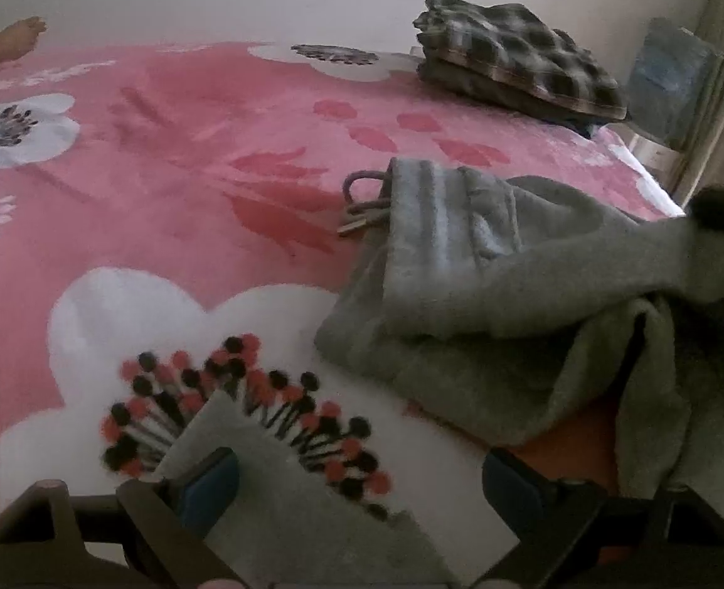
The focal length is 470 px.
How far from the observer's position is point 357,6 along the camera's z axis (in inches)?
47.94

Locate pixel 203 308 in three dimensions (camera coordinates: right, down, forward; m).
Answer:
(-0.084, 0.006, 0.239)

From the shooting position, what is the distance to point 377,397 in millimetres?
221

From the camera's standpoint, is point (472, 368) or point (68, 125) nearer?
point (472, 368)

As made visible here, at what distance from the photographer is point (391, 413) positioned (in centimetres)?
21.7

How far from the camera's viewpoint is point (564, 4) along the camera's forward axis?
118.7cm

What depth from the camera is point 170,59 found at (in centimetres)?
53.3

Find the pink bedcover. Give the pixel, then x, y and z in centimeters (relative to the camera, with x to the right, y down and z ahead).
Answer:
(181, 167), at (-13.8, -10.0, 33.4)

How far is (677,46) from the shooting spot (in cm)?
106.2

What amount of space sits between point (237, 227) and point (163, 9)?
1318 millimetres

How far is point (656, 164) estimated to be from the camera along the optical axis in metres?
1.29

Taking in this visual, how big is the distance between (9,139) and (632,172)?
69.5cm

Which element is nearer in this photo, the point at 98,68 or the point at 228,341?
the point at 228,341

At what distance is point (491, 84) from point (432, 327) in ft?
1.33

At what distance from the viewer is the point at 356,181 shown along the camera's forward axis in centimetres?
35.6

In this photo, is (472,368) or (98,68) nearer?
(472,368)

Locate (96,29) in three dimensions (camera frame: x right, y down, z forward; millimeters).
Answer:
(-836, -880, 1147)

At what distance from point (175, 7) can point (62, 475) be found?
1454 millimetres
